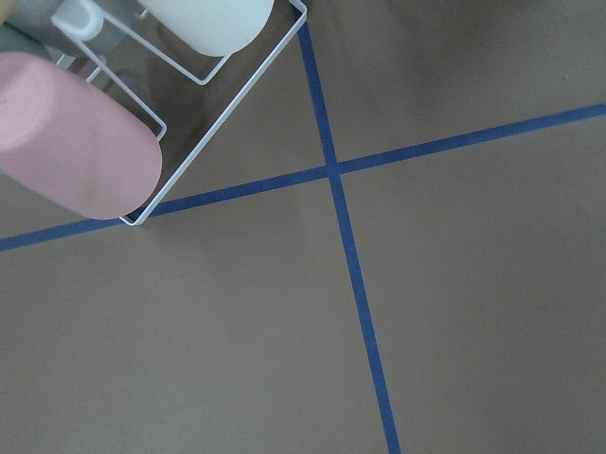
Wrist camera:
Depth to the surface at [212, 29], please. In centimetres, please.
around 25.8 centimeters
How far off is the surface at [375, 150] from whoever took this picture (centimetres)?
around 36.8 centimeters
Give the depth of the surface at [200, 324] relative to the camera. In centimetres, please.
around 37.4 centimeters
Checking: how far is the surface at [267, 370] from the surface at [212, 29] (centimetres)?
around 26.6 centimeters
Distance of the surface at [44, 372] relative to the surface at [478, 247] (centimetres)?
around 38.4 centimeters
